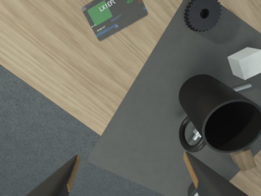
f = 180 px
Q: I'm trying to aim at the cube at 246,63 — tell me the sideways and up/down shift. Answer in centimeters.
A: 17.1 cm to the right; 3.8 cm up
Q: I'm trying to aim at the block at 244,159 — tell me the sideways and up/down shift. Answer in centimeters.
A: 21.0 cm to the right; 14.0 cm down
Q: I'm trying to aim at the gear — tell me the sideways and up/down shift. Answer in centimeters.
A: 11.0 cm to the right; 10.1 cm up
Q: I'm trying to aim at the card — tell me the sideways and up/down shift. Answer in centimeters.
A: 2.6 cm to the left; 10.4 cm up
